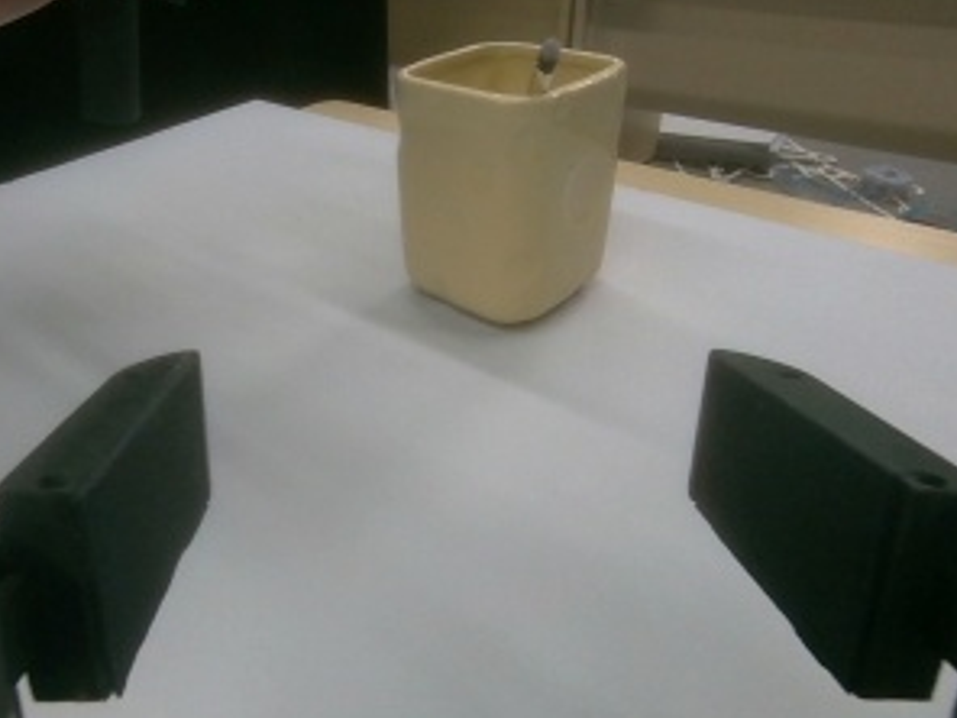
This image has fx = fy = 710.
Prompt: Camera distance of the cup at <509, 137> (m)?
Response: About 0.279 m from the camera.

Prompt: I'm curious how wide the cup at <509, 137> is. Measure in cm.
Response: Close to 10.2 cm.

